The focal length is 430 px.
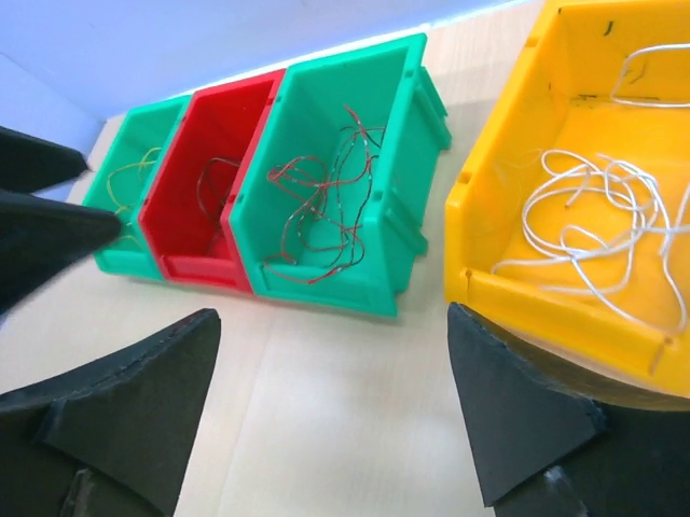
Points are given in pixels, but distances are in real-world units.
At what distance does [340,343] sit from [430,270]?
0.083 metres

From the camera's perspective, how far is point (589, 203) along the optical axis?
0.834ft

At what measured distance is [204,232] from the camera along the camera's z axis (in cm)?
40.2

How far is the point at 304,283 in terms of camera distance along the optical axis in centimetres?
29.3

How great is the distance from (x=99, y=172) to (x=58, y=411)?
0.450 metres

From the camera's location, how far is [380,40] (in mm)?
438

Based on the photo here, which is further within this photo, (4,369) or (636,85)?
(4,369)

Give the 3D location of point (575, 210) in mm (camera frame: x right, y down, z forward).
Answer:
(138, -31, 256)

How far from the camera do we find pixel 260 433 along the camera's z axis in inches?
12.27

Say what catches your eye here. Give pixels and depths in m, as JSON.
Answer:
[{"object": "red bin", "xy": [206, 270], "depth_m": 0.360}, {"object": "yellow bin", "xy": [540, 302], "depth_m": 0.207}]

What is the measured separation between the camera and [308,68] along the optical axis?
32.9 cm

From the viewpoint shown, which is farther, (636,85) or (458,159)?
(458,159)

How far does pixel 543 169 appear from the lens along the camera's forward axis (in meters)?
0.275

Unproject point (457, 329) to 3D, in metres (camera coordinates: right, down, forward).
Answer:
(0.036, 0.022, 0.138)

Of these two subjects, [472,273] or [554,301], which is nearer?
[554,301]

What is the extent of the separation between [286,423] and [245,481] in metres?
0.050

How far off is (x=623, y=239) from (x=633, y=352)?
0.257 feet

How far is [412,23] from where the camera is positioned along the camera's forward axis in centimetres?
41.8
